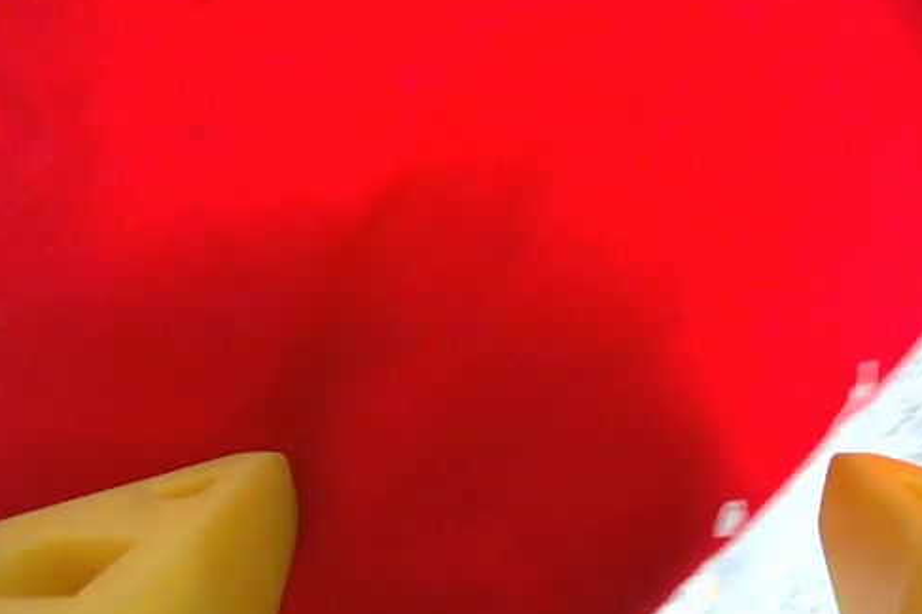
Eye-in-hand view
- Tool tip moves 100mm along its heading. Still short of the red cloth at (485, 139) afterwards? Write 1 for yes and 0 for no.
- 0
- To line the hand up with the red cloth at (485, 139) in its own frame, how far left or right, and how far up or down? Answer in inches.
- 0.5in left, then 1.1in up.
